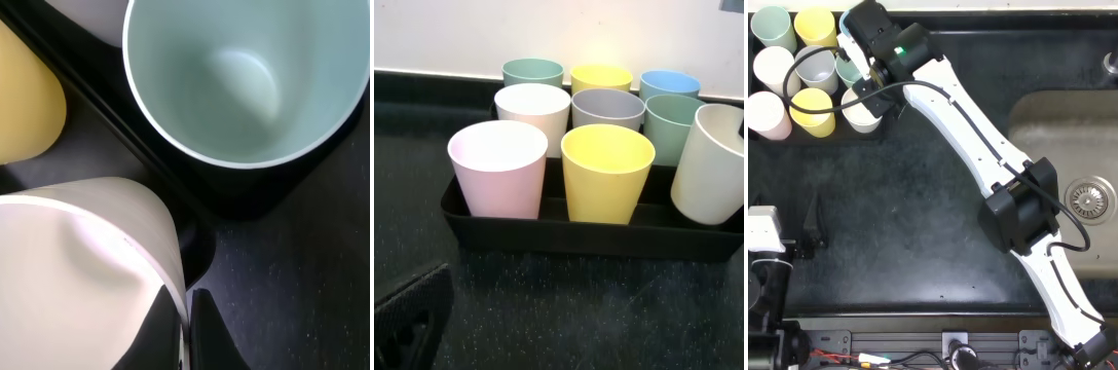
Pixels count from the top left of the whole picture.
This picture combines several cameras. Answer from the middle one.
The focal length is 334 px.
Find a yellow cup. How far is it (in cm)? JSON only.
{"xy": [605, 180], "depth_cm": 24.7}
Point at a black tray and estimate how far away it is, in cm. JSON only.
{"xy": [579, 235], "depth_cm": 27.3}
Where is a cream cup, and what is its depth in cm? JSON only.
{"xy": [722, 169], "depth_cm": 24.2}
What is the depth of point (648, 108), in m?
0.339
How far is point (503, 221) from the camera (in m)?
0.261
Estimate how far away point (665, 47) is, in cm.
46.1
